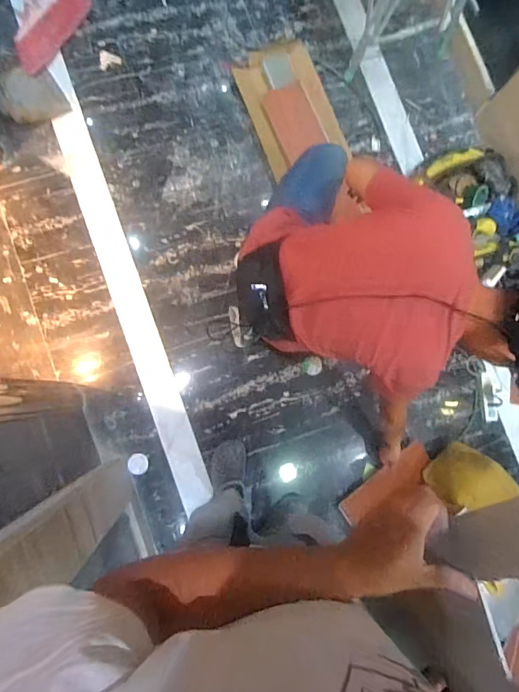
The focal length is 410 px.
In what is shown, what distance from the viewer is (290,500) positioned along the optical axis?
145.5 cm

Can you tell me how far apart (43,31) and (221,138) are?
0.691m

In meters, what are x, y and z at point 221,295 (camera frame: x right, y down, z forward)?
(-0.144, -0.188, 1.522)

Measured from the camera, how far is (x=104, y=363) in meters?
1.448

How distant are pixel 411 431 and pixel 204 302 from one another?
918 millimetres

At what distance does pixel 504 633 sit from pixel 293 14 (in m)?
2.271

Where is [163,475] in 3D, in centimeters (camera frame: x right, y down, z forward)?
(-33.6, 45.4, 142.7)

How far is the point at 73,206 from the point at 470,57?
5.306 ft

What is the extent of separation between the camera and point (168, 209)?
153.0cm

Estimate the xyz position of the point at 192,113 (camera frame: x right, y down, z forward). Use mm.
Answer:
(-254, -886, 1549)

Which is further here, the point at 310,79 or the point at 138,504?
the point at 310,79

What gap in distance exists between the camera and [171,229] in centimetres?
152.3

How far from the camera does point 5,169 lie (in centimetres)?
144.6

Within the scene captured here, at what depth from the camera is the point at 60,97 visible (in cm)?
147.2

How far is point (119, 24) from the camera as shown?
152.6 cm

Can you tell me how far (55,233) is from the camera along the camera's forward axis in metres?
1.459

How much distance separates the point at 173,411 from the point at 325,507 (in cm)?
64.2

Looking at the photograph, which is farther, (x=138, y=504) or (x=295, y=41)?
(x=295, y=41)

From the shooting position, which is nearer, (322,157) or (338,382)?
(322,157)

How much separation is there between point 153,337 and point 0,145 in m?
0.841

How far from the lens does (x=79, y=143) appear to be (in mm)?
1483
